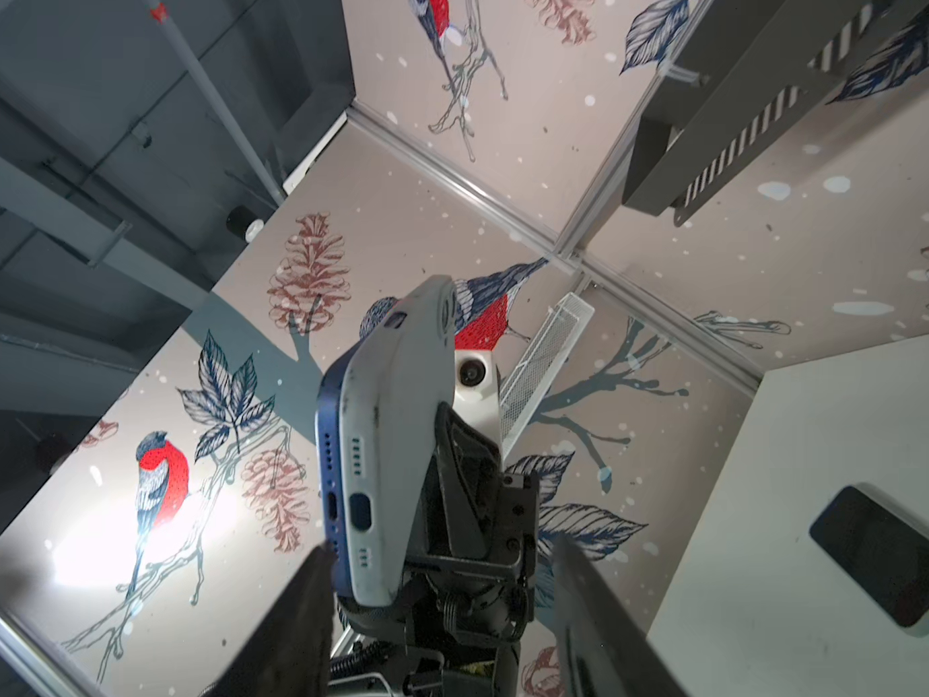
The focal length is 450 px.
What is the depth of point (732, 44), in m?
0.398
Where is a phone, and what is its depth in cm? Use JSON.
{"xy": [897, 559], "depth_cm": 41.8}
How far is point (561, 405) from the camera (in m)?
0.849
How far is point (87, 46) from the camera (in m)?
2.287
